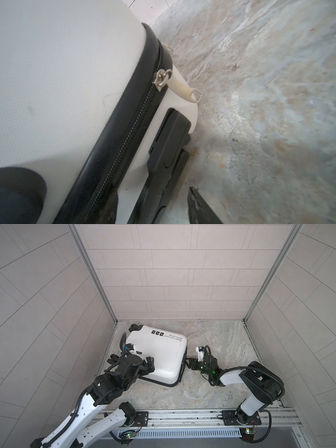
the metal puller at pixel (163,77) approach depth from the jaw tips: 3.7 centimetres
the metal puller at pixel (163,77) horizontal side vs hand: right
